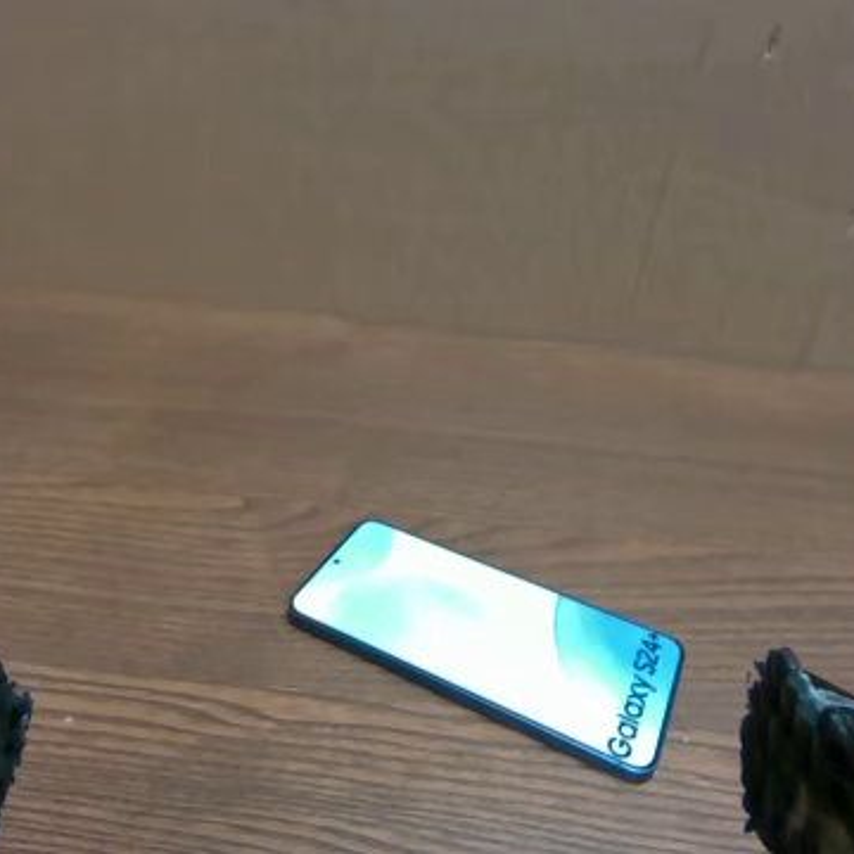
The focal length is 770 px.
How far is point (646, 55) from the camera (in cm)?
52.1
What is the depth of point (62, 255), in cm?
61.5
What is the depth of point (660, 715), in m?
0.30
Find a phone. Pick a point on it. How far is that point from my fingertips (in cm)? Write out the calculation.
Where the fingertips would meet: at (385, 700), depth ≈ 9.5 cm
Phone: at (568, 672), depth ≈ 31.2 cm
Ahead = object depth - fingertip depth = 31.2 - 9.5 = 21.7 cm
Right of the fingertips ≈ 7.2 cm
Down from the fingertips ≈ 6.5 cm
Straight-line distance = √(ahead² + right² + down²) = √(21.7² + 7.2² + 6.5²) = 23.8 cm
